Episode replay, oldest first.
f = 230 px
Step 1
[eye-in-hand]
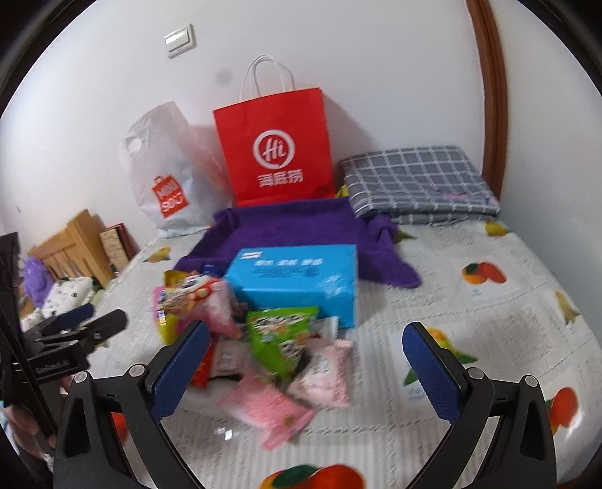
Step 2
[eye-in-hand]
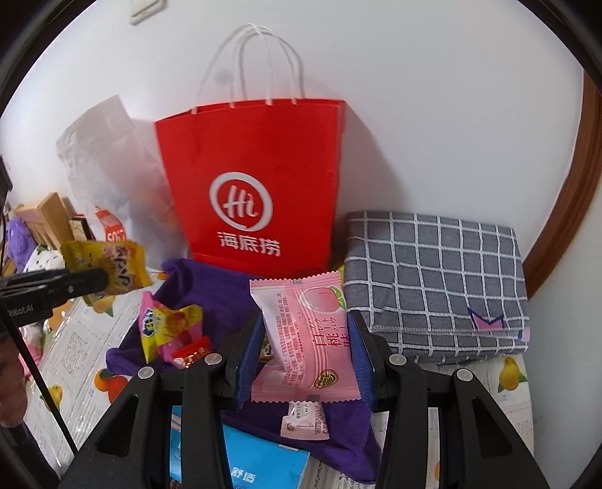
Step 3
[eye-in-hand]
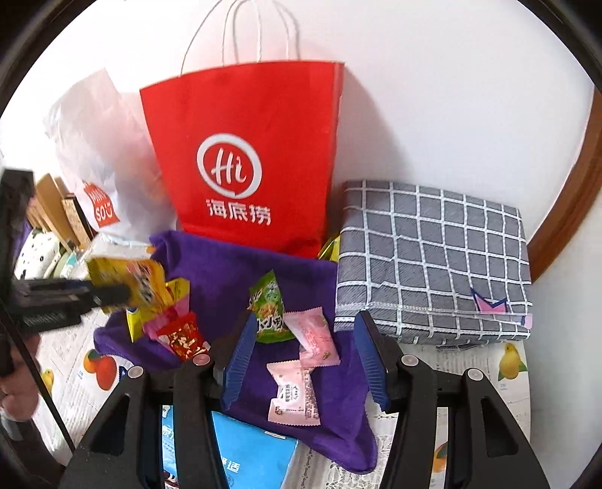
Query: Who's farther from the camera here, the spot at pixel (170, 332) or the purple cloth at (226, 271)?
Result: The purple cloth at (226, 271).
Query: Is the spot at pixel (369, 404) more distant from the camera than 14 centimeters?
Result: Yes.
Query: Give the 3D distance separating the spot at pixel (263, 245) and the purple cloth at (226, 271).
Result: 6.7 centimeters.
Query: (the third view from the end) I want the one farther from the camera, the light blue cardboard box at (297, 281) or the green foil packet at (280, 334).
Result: The light blue cardboard box.
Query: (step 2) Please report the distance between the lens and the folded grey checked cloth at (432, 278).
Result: 30.6 centimeters.
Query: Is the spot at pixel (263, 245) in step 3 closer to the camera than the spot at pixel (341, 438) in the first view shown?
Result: No.
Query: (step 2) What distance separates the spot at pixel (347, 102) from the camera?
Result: 25.9 centimeters.
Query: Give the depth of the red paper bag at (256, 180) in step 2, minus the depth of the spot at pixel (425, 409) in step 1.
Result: 9.5 centimeters.
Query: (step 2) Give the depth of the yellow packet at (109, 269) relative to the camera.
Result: 13.5 centimeters.
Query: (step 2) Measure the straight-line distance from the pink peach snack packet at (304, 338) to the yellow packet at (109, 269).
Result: 16.2 centimeters.
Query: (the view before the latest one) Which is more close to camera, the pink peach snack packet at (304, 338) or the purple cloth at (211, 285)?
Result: The pink peach snack packet.
